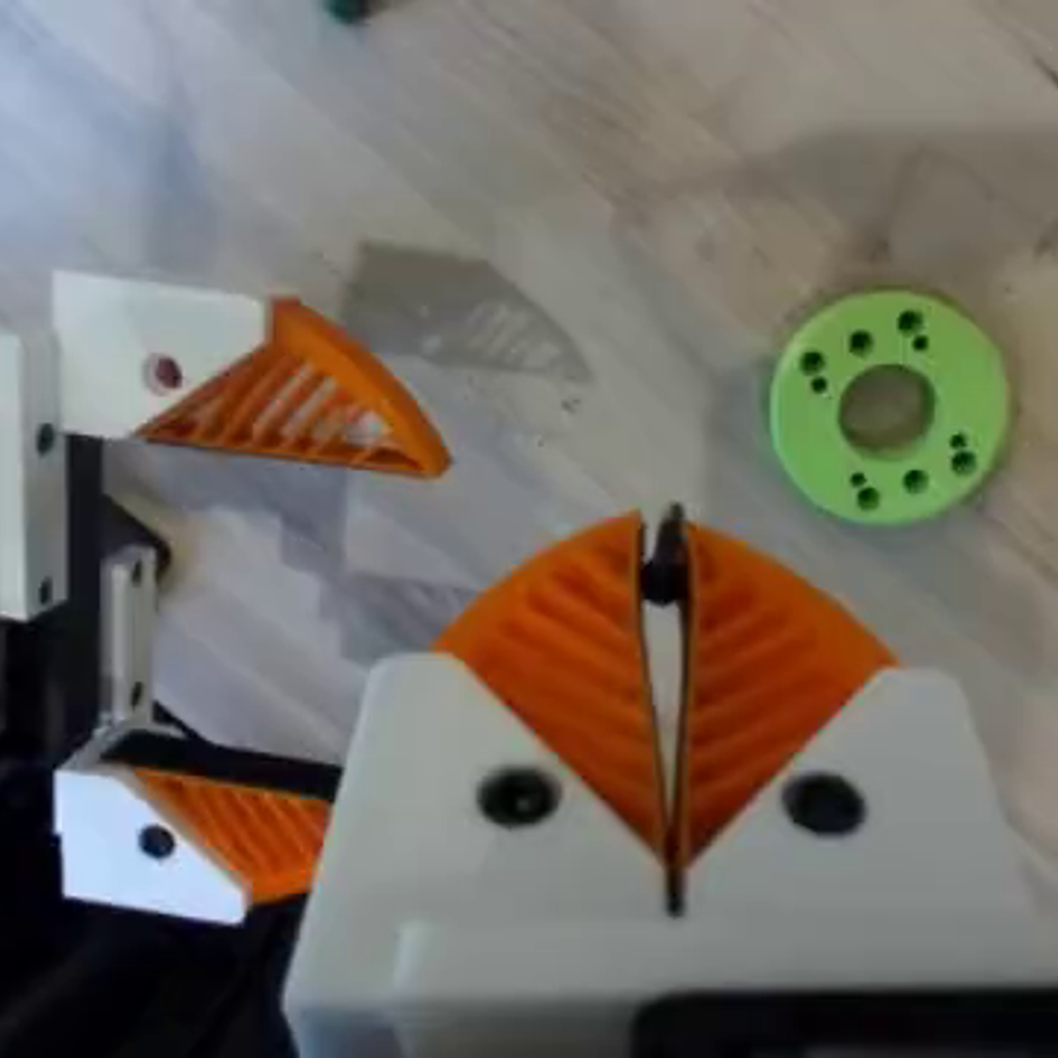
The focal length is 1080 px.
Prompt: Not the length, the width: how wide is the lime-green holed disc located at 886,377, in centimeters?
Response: 8.8 cm

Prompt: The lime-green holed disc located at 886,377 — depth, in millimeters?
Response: 418 mm

